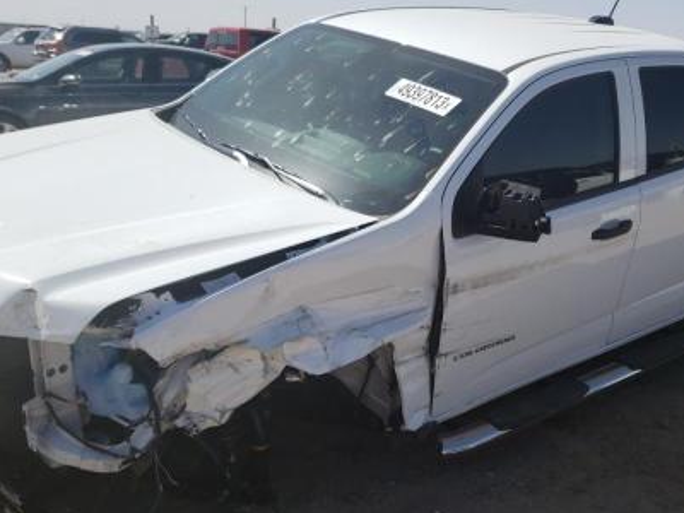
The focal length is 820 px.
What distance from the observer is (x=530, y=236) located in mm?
2964

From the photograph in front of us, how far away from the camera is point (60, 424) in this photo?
8.31 ft

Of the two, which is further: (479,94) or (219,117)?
(219,117)

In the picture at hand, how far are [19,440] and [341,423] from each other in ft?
4.38

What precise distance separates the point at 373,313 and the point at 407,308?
16 cm

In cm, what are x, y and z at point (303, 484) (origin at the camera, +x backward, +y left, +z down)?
(-358, 17, 100)

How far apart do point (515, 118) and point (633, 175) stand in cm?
83

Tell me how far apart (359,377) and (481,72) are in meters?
1.40

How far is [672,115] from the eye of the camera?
408 centimetres

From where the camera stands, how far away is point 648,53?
4.01 metres

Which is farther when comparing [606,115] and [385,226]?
[606,115]

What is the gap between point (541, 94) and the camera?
3445 mm

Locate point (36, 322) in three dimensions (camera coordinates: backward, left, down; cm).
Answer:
(-235, 86, 19)

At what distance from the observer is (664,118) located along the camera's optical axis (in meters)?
4.02

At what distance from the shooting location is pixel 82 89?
10426 mm

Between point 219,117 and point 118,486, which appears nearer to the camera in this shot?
point 118,486

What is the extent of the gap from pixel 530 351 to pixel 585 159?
2.94 feet

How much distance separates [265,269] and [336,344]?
389 mm

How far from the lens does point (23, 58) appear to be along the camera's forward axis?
28.0m

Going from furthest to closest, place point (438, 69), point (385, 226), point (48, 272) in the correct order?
point (438, 69)
point (385, 226)
point (48, 272)

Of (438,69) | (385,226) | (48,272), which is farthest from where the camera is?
(438,69)

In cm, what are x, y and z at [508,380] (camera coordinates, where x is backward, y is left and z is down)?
(-358, -74, 55)

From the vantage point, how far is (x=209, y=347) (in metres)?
2.56
